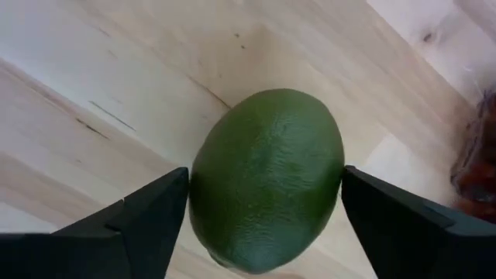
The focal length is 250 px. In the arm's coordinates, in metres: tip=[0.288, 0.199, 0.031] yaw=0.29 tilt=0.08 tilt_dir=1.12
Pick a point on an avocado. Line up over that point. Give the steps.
Avocado: at (268, 178)
Going straight down, the gripper lands at: (270, 181)
Gap right in the picture ≈ -0.002 m
Gap up in the picture ≈ 0.007 m
Picture right, in the arm's axes = (cos(yaw), sin(yaw)) = (cos(0.29), sin(0.29)) = (0.958, 0.286)
Picture up, in the arm's axes = (-sin(yaw), cos(yaw)) = (-0.286, 0.958)
Move = gap right × picture right + gap up × picture up = -0.002 × (0.958, 0.286) + 0.007 × (-0.286, 0.958) = (-0.004, 0.006) m
Target = tip + move = (0.288, 0.199) + (-0.004, 0.006) = (0.284, 0.205) m
Distance to move = √((-0.004)² + 0.006²) = 0.007 m
Already lined up (within 0.02 m)? 0.007 < 0.02, so yes
